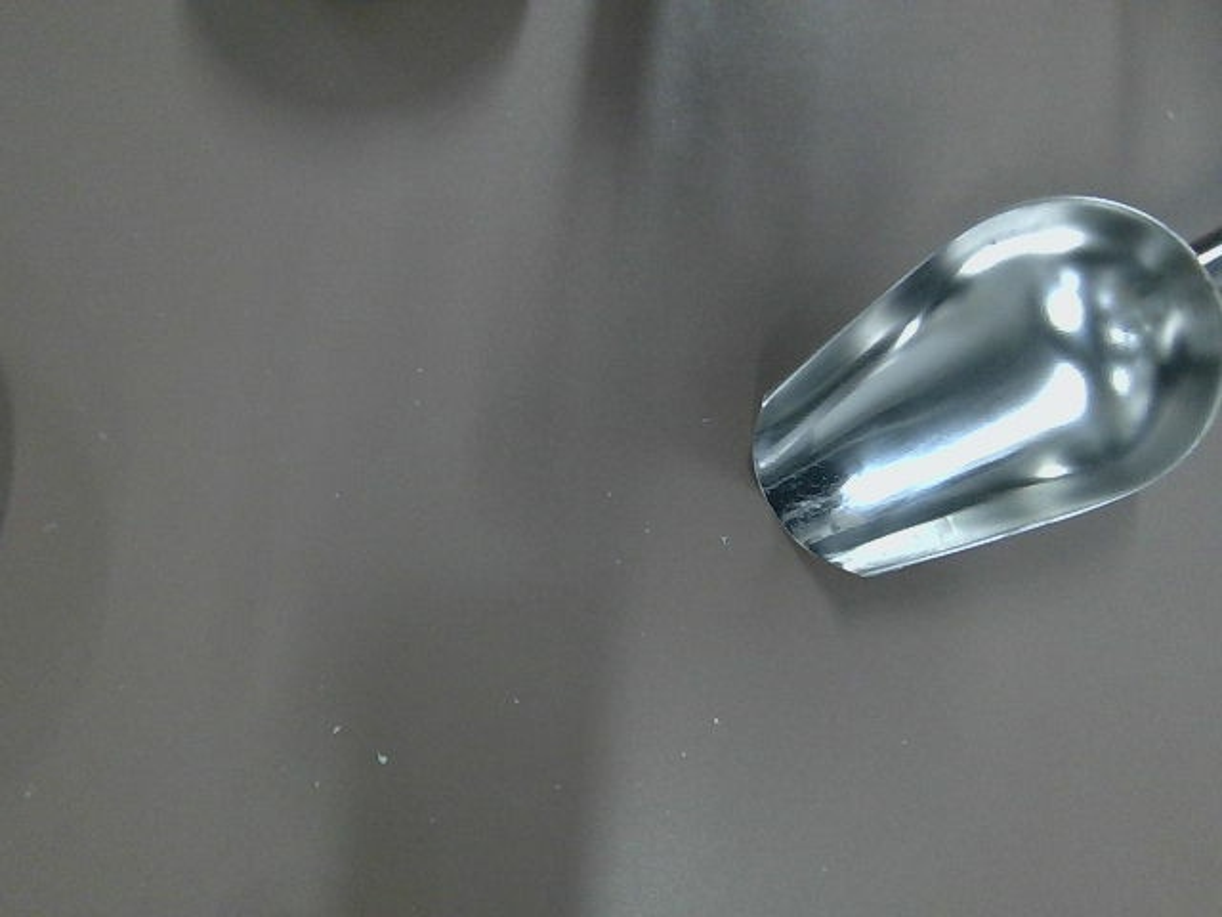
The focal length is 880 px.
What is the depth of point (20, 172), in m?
0.335
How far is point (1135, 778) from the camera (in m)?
0.302
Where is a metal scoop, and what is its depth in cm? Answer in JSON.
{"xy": [991, 383], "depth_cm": 29.2}
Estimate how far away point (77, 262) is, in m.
0.331
